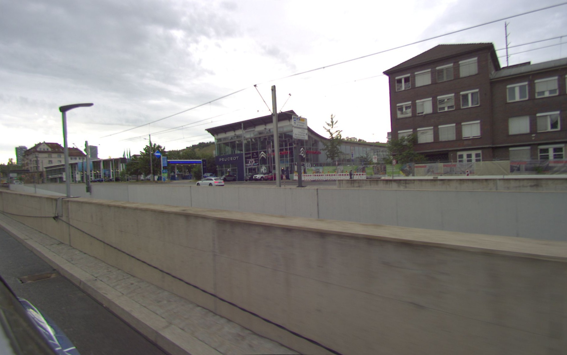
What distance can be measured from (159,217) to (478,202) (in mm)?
20840

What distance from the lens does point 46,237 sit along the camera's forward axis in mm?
7251

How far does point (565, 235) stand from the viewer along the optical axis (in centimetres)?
800

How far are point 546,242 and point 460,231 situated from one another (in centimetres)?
208

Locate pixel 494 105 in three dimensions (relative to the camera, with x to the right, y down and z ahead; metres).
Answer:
(26.47, -8.43, 36.18)

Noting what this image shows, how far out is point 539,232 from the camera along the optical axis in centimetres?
835

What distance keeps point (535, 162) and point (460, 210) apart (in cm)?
3024

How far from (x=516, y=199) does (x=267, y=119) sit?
50291 millimetres

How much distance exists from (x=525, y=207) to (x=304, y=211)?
7.94 meters

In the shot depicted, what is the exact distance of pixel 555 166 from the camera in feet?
98.8

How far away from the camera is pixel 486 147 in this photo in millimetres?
36094

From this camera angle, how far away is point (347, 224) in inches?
483

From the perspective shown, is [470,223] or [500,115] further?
[500,115]

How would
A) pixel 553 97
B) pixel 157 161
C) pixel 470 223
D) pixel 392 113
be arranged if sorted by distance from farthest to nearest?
pixel 157 161 → pixel 392 113 → pixel 553 97 → pixel 470 223

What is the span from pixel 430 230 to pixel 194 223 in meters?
14.6

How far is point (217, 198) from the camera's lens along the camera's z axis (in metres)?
18.1

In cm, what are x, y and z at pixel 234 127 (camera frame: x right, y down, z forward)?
(-948, -1007, 6304)

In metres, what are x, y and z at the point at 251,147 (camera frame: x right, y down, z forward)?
(-5.87, -5.94, 61.79)

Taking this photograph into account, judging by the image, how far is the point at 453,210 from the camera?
9.74 m

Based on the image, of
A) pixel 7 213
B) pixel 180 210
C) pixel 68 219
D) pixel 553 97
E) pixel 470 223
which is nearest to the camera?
pixel 68 219

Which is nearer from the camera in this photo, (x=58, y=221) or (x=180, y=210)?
(x=58, y=221)

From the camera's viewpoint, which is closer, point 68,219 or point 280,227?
point 68,219

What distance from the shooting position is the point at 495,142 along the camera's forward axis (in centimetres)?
3630
